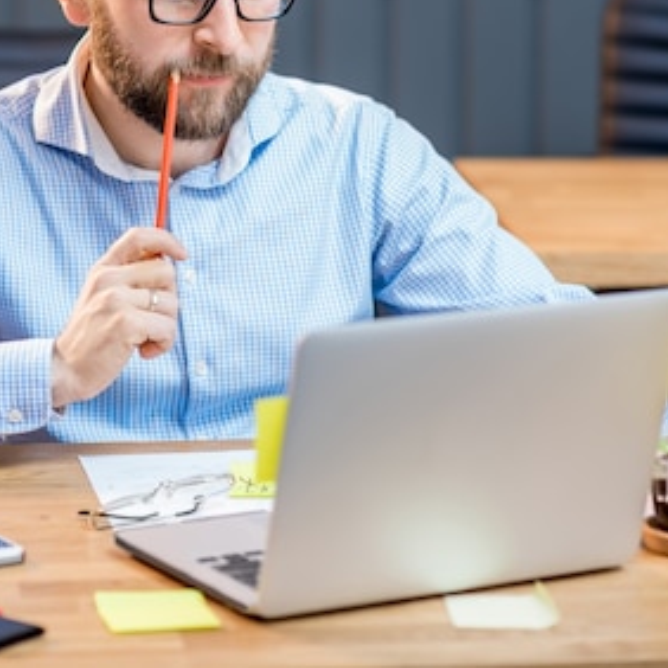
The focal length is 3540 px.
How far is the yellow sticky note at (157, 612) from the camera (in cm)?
233.6
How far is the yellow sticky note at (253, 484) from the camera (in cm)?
259.8
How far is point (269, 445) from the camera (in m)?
2.308
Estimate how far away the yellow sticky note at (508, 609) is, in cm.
234.4
